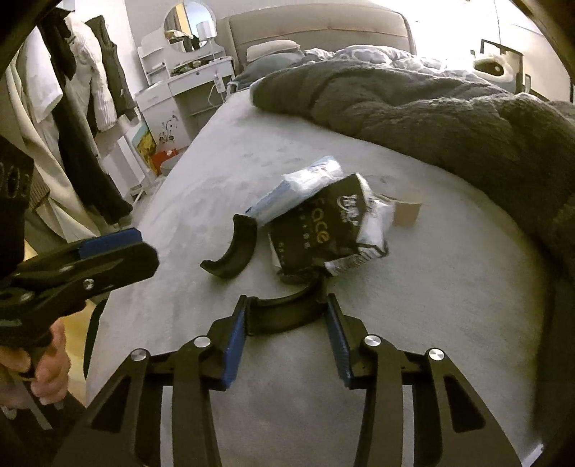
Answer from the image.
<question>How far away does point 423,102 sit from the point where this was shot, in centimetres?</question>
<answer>approx. 18.7 cm</answer>
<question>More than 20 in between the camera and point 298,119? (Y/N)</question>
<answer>N</answer>
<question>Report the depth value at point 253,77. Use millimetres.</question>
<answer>approx. 912 mm</answer>
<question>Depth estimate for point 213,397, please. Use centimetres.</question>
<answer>approx. 9.8 cm</answer>
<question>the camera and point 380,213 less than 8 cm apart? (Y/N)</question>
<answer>N</answer>
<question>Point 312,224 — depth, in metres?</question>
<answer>approx. 0.137 m</answer>
